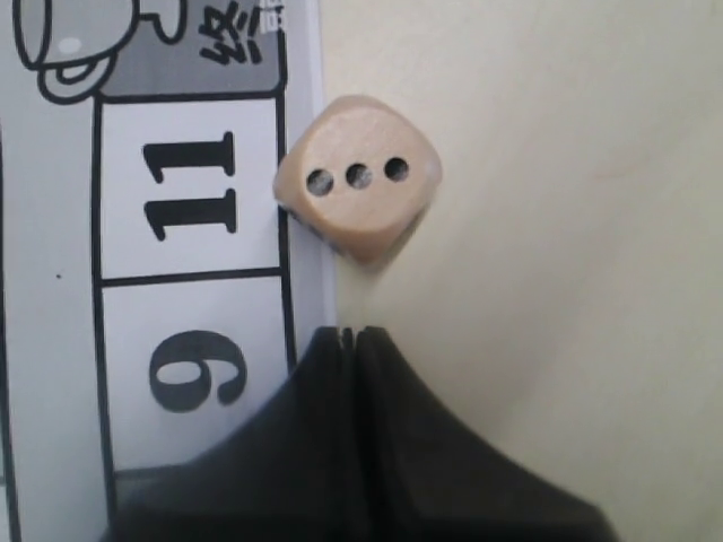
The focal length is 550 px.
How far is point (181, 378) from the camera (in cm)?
13.4
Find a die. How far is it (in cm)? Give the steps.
Location: (359, 175)
Opposite edges: (316, 230), (406, 118)
Size in pixels = sqrt((406 - 316)^2 + (230 - 118)^2) = 144 px
Actual size ≈ 2.9 cm
Depth = focal length * actual size / size in pixels = 550 * 2.9 / 144 = 11.1 cm
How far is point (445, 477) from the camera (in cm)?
6.3
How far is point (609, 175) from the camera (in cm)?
14.1
